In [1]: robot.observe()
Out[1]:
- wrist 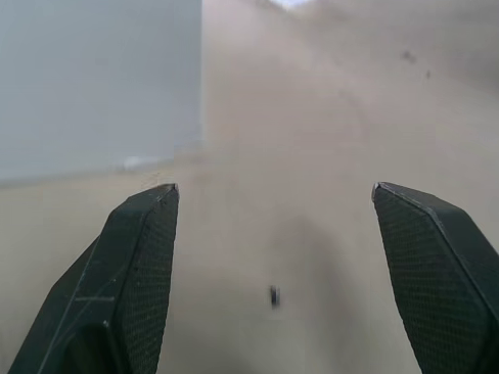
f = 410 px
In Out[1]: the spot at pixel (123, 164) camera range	131 mm
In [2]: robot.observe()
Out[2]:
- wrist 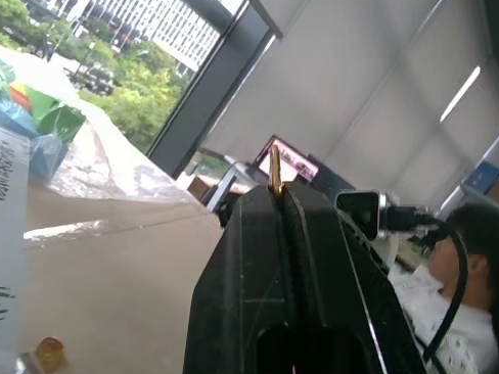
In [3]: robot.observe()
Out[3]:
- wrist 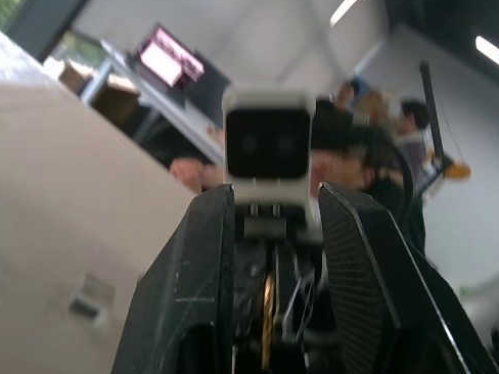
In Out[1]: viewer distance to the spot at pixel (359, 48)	196 mm
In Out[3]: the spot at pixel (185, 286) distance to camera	62 mm
